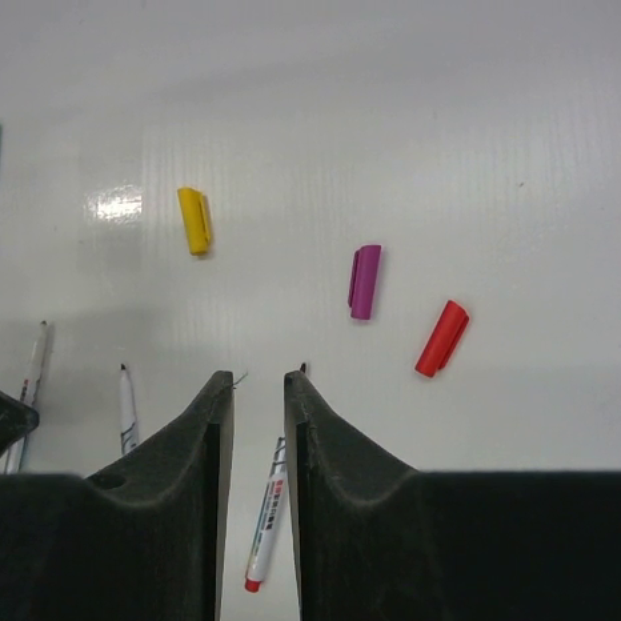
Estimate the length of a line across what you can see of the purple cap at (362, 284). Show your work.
Physical size: about 4.1 cm
Edges: (357, 319), (369, 245)
Size in the image = sqrt((369 - 357)^2 + (319 - 245)^2) = 75 px
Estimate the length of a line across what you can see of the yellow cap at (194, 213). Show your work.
Physical size: about 4.1 cm
Edges: (190, 189), (203, 253)
Size in the image = sqrt((203 - 190)^2 + (253 - 189)^2) = 65 px
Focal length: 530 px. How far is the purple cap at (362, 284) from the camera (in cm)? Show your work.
Distance = focal length * physical size / size in the image = 530 * 4.1 / 75 = 29.0 cm
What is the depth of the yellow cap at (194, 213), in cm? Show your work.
Distance = focal length * physical size / size in the image = 530 * 4.1 / 65 = 33.4 cm
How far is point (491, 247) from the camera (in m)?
0.28
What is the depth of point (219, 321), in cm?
32.1
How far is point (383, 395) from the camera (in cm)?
29.2
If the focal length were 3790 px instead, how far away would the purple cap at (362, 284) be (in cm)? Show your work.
Distance = focal length * physical size / size in the image = 3790 * 4.1 / 75 = 207.2 cm
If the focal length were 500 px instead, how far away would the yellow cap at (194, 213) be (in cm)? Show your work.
Distance = focal length * physical size / size in the image = 500 * 4.1 / 65 = 31.5 cm
